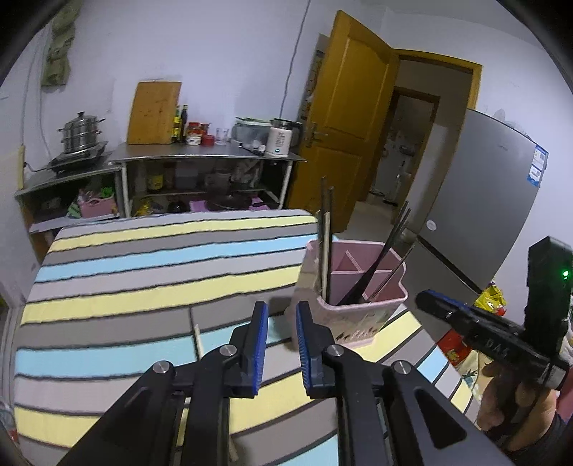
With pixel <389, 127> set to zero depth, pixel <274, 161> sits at -1.16 m.
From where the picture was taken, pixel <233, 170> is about 1.50 m away.
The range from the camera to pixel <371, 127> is 1.58 m.
